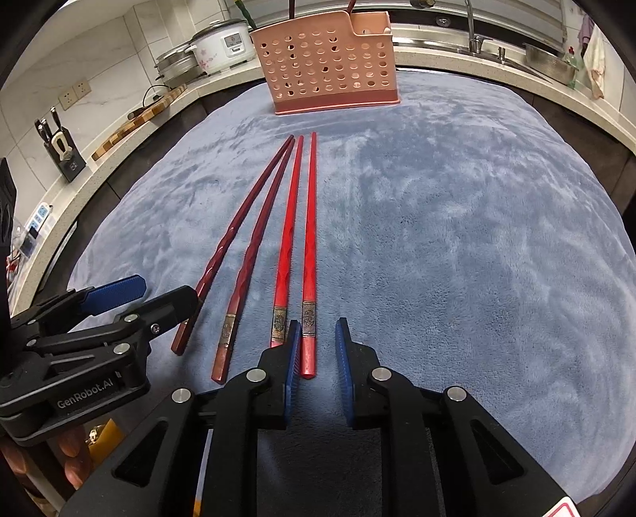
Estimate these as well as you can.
How far back from the spot at pixel [206, 300] is the spot at pixel [169, 204] along the optical axis (cm)? Just the number.
7.4
Compute the norm of the vector from the spot at pixel [441, 156] to the spot at pixel [206, 300]. Give it in cm. Just the number.
21.9
How far back from the lens is the spot at pixel [272, 139] (cm)? Just the number.
25.5
